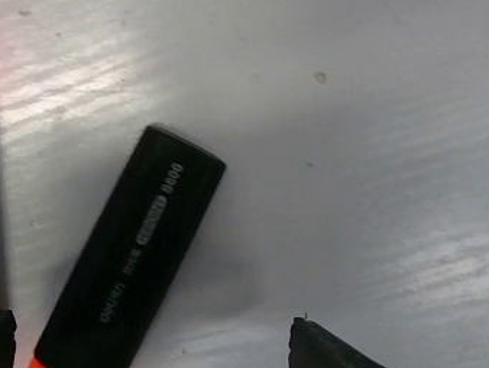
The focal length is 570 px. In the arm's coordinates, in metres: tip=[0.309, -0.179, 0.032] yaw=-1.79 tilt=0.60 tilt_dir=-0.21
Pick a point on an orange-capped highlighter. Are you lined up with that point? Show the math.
Orange-capped highlighter: at (149, 220)
Where the gripper would land if lowered straight down: (149, 317)
Gap right in the image ≈ 0.001 m
Gap up in the image ≈ 0.027 m
Image right, in the arm's axes = (cos(yaw), sin(yaw)) = (cos(-1.79), sin(-1.79)) = (-0.217, -0.976)
Image up, in the arm's axes = (-sin(yaw), cos(yaw)) = (0.976, -0.217)
Move = gap right · image right + gap up · image up = 0.001 · (-0.217, -0.976) + 0.027 · (0.976, -0.217) = (0.026, -0.007) m
Goal = tip + move = (0.309, -0.179) + (0.026, -0.007) = (0.335, -0.186) m
Distance to move = √(0.026² + (-0.007)²) = 0.027 m
Lined up (within 0.02 m)? 0.027 ≥ 0.02, so no
